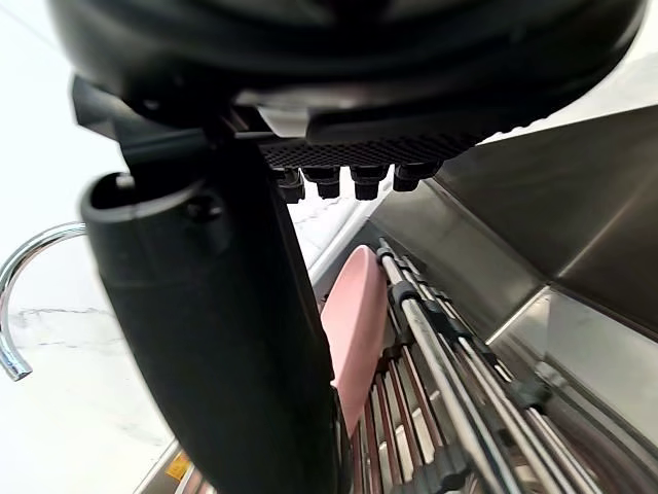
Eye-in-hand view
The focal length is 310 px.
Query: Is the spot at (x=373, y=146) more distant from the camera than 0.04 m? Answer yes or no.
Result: Yes.
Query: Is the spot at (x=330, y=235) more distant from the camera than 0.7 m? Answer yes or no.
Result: No.
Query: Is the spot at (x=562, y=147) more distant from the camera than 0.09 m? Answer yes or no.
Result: Yes.
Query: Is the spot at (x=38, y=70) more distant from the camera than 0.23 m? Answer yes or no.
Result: Yes.
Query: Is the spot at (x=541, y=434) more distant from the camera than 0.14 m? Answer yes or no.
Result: No.
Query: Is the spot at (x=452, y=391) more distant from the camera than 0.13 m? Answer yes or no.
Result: No.
